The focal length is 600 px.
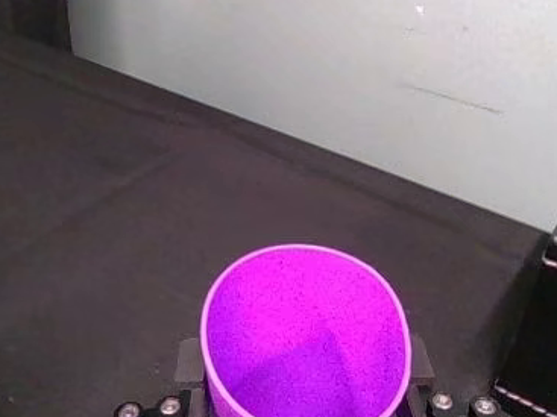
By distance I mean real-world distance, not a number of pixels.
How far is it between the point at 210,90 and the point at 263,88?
104 millimetres

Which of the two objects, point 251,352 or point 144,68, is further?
point 144,68

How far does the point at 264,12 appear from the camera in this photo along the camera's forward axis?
75.3cm

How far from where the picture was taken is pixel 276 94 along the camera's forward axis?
80.3 cm

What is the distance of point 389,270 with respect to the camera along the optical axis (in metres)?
0.348

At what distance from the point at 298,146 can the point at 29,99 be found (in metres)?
0.240

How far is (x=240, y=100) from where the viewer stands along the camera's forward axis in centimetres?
85.0

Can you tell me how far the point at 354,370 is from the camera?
19.4cm

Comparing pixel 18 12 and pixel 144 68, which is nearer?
pixel 18 12

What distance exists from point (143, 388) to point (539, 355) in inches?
6.69

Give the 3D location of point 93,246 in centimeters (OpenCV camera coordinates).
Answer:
(-10.9, 2.2, 35.1)

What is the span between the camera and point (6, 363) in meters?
0.280

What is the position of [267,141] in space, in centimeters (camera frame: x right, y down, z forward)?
(-0.9, -5.2, 46.1)

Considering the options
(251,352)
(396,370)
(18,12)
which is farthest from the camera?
(18,12)

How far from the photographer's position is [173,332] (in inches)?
11.83

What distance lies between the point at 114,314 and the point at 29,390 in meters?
0.056

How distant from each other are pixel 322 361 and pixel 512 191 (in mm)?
524

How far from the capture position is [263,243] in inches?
14.24

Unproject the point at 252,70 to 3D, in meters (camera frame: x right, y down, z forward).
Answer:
(-0.036, -0.190, 0.810)

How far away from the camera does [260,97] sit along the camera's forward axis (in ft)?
2.707

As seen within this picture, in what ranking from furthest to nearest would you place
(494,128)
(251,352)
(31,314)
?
(494,128) > (31,314) > (251,352)

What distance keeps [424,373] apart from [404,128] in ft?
1.861

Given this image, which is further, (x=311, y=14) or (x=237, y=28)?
(x=237, y=28)
